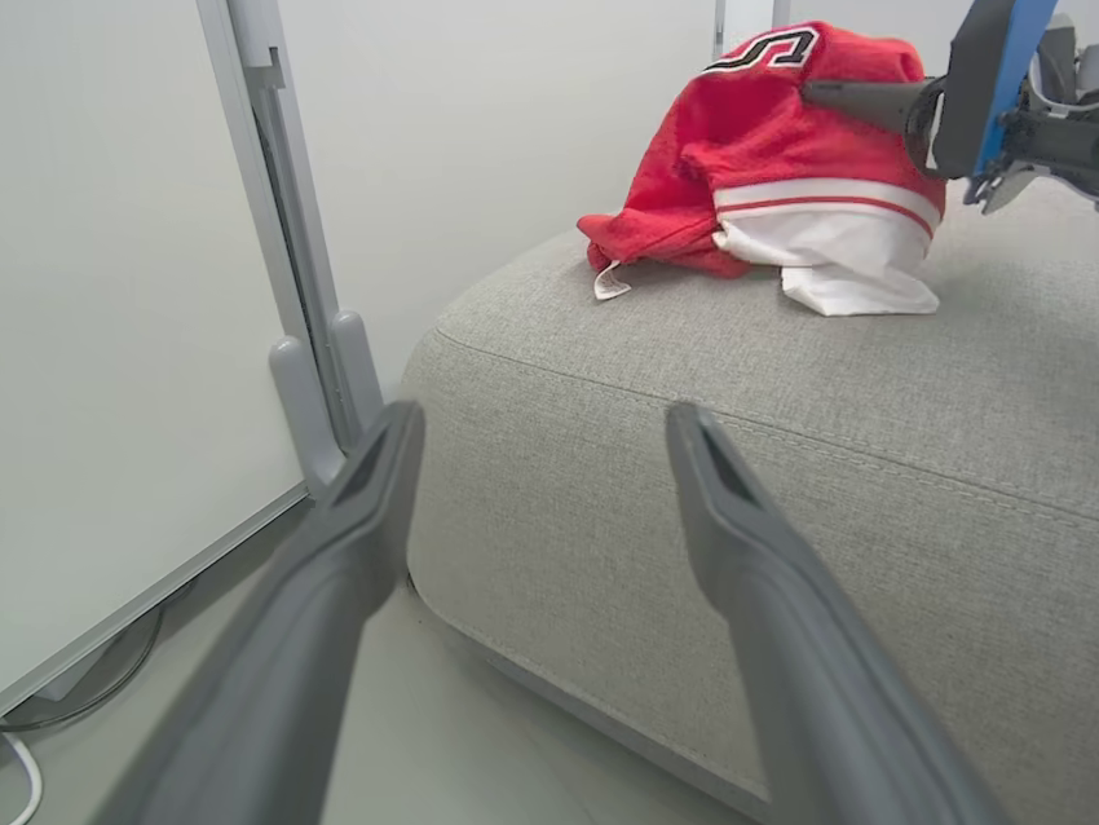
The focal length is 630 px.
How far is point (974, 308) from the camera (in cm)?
31.9
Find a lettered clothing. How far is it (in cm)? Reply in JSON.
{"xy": [771, 149], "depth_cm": 35.2}
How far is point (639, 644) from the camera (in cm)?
35.3
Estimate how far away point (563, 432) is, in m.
0.34
